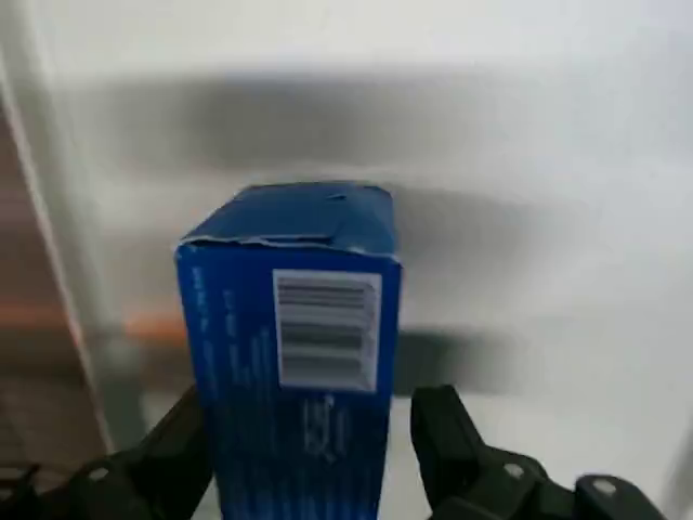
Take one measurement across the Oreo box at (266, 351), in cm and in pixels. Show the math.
True size: about 5.0 cm
Endpoints: (191, 351), (394, 351)
Apparent size = 394 - 191 = 203 px
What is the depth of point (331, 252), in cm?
8.9
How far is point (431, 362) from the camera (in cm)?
17.2
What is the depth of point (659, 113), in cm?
12.7
